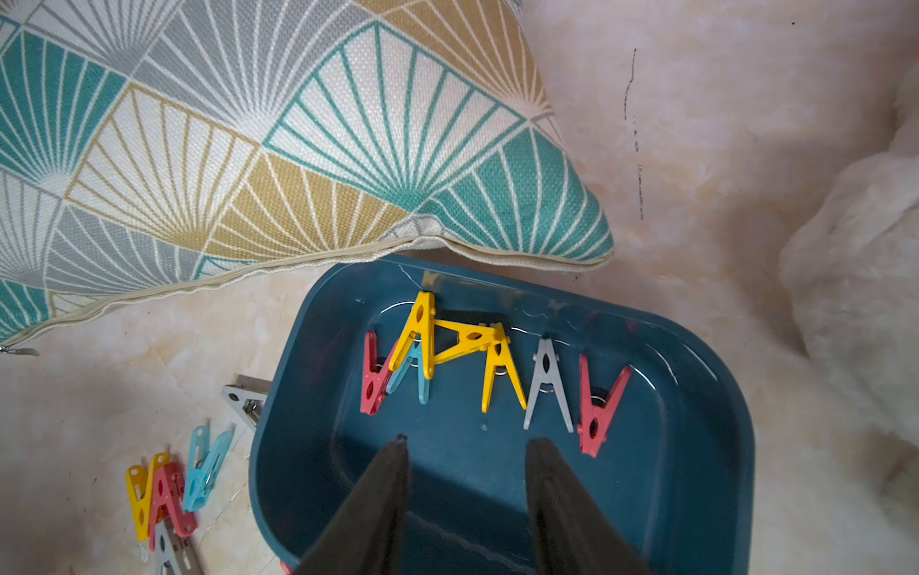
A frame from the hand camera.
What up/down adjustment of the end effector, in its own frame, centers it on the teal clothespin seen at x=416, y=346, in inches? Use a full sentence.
For the arm to point straight at the teal clothespin seen at x=416, y=346, its up/down shift in the gripper's frame is 2.3 inches down.
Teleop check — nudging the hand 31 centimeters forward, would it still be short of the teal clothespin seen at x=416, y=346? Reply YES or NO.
NO.
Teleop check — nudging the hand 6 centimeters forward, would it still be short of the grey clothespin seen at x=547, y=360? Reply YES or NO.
YES.
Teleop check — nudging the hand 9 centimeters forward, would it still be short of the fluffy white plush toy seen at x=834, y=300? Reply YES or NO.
NO.
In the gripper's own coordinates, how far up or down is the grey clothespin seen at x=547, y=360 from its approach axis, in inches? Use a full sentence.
In the tool frame, the vertical correction needed to align with the grey clothespin seen at x=547, y=360 is 2.1 inches down.
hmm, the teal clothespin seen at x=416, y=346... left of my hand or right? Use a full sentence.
In the photo, the teal clothespin seen at x=416, y=346 is found to the left of the gripper.
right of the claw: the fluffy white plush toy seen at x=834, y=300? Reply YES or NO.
YES.
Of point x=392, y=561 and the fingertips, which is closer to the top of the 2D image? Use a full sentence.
The fingertips are closer to the top edge than point x=392, y=561.
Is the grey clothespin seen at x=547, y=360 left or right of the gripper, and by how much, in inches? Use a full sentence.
The side offset from the fingertips to the grey clothespin seen at x=547, y=360 works out to 2.2 inches right.
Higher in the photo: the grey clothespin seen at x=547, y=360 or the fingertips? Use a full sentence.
The grey clothespin seen at x=547, y=360 is higher in the photo.
